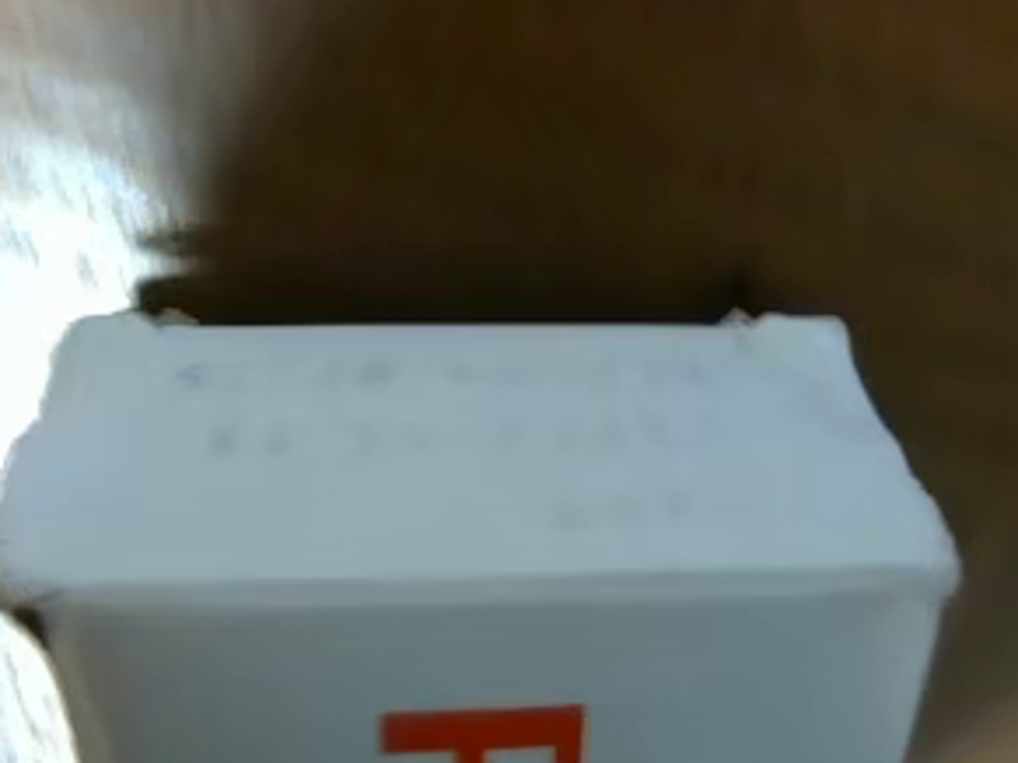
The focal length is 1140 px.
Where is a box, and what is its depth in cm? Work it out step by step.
Pixel: (484, 593)
Edge pixels: (60, 683), (921, 688)
Size in the image = sqrt((921 - 60)**2 + (688 - 683)**2) = 861 px
True size ~ 4.7 cm
Depth = focal length * true size / size in the image = 1140 * 4.7 / 861 = 6.2 cm
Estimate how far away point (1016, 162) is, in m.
0.069
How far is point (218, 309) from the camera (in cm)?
7.4
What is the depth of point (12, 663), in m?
0.087
